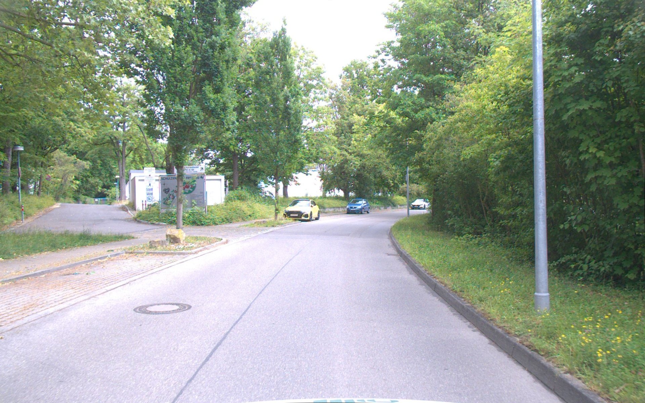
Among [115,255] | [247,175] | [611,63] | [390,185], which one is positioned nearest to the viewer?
[611,63]

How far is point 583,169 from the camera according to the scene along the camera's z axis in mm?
9675

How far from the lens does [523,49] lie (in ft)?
24.7

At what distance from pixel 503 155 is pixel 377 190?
211 ft

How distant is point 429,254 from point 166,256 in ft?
22.4

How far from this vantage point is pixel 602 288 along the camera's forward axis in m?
8.25

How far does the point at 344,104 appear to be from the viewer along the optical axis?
61.2m

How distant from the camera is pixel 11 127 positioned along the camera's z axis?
3446 centimetres

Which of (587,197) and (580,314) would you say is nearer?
(580,314)

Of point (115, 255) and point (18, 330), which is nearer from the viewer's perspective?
point (18, 330)

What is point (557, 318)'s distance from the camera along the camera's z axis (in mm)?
5568

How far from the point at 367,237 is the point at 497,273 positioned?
1311cm

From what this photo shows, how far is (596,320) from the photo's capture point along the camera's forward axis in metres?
5.16

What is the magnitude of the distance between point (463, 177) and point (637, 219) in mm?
11109

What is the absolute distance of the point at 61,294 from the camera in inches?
339

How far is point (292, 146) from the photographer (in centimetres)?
3181

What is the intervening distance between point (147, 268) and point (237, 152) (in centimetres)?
3122

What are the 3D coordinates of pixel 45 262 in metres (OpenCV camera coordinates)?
(-6.37, 1.39, 12.22)

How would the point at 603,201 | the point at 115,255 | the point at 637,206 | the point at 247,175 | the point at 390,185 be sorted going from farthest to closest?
the point at 390,185 → the point at 247,175 → the point at 115,255 → the point at 603,201 → the point at 637,206

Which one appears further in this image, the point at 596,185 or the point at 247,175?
the point at 247,175

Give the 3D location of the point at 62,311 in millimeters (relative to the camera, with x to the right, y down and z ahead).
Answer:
(-3611, 1472, 7376)

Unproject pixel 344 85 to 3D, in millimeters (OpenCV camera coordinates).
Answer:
(1900, -12247, 61827)

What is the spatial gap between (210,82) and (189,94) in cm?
96
